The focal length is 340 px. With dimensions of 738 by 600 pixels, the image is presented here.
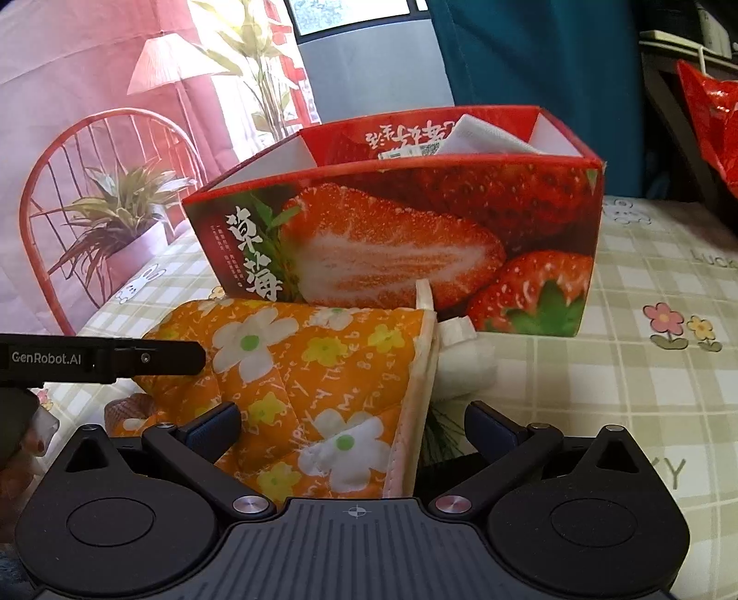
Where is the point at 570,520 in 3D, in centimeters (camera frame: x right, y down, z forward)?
(3.9, 3.6, 4.5)

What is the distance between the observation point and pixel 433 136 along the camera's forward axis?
1.132 ft

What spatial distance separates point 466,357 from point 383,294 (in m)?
0.084

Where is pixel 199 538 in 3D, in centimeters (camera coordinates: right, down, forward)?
(-2.5, 3.5, 4.4)

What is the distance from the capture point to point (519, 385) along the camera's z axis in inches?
7.82

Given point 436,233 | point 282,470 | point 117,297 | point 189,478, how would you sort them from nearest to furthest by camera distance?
1. point 189,478
2. point 282,470
3. point 436,233
4. point 117,297

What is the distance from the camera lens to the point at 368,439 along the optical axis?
0.135 m

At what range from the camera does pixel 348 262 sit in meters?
0.236

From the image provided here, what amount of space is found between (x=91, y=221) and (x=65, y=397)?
304mm

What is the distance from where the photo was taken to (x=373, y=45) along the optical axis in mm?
1433

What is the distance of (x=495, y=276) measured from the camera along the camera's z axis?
0.203 metres

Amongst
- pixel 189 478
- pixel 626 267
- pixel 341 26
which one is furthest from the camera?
pixel 341 26

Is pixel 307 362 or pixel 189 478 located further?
pixel 307 362

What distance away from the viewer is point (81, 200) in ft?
1.344

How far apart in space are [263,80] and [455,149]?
0.826m

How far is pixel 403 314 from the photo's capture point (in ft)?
0.603

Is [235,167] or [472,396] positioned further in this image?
[235,167]

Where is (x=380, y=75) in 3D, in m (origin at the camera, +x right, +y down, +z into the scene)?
(0.154, -1.365, 1.548)

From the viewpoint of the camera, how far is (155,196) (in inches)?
21.38

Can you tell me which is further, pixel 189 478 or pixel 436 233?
pixel 436 233

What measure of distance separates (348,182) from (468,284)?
99 millimetres

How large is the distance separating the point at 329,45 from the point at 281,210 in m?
1.919

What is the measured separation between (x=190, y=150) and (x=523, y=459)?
29.50 inches
